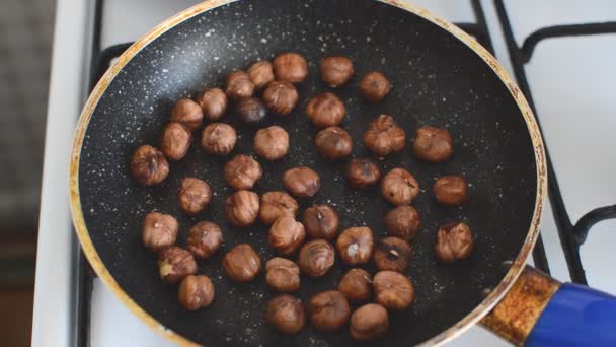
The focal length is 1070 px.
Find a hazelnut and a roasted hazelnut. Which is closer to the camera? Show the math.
Hazelnut: pixel (384, 136), depth: about 41.3 cm
Roasted hazelnut: pixel (328, 310), depth: about 37.0 cm
Comparison: 37.0 < 41.3
Closer to the camera: roasted hazelnut
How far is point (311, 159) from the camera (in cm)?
42.0
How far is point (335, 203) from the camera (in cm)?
40.8
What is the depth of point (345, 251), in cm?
38.8
